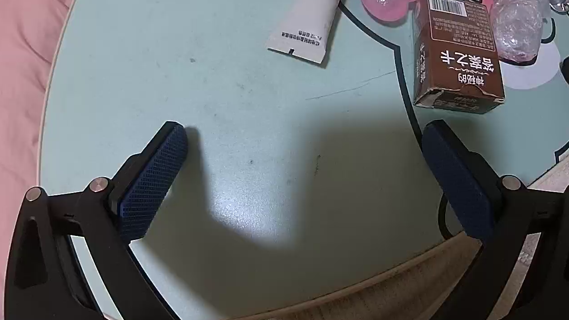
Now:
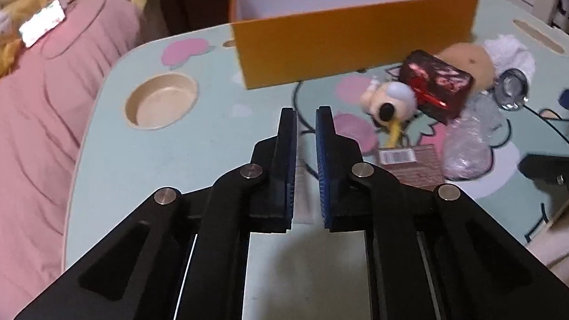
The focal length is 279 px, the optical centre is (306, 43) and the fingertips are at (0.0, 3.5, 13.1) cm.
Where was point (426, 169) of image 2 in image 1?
[477, 30]
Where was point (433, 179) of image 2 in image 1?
[484, 43]
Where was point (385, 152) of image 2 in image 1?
out of view
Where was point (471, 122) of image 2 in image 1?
out of view
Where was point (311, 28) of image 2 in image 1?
out of view
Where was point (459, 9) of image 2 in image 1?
out of view
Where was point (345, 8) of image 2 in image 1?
out of view
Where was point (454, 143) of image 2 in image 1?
[508, 11]
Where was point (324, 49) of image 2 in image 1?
out of view
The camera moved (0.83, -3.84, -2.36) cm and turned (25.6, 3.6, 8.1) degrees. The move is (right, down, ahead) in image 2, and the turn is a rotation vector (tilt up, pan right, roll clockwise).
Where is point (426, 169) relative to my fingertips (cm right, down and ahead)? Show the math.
Match in image 1: (477, 30)
Lens distortion: large, but it has little effect on this depth
Corrected for the turn = (477, 30) rotated by (-25.6, -3.6, -8.1) degrees = (469, 134)
Disparity in x = 469 - 426 = 43 px
Pixels from centre = 469 - 306 = 163 px
Depth = (focal length · move right - pixels from centre · move ahead) / disparity = (279 · 0.83 - 163 · (-2.36)) / 43 = (231.57 - (-384.68)) / 43 = 616.25 / 43 = 14.3 cm
Right of the camera ≈ 7.2 cm
Down from the camera ≈ 7.5 cm
Offset = (right, down, depth) - fingertips = (7.2, 7.5, 14.3) - (0.0, 3.5, 13.1) = (7.2, 4.0, 1.2) cm
If I closed now, would that point be between the fingertips? no
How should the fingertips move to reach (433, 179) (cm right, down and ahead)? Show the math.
Match in image 1: (484, 43)
Lens distortion: large, but it has little effect on this depth
Corrected for the turn = (484, 43) rotated by (-25.6, -3.6, -8.1) degrees = (481, 147)
Disparity in x = 481 - 433 = 48 px
Pixels from centre = 481 - 306 = 175 px
Depth = (focal length · move right - pixels from centre · move ahead) / disparity = (279 · 0.83 - 175 · (-2.36)) / 48 = (231.57 - (-413)) / 48 = 644.57 / 48 = 13.4 cm
Right of the camera ≈ 7.3 cm
Down from the camera ≈ 7.8 cm
Offset = (right, down, depth) - fingertips = (7.3, 7.8, 13.4) - (0.0, 3.5, 13.1) = (7.3, 4.3, 0.3) cm
If I closed now, would that point be between the fingertips? no
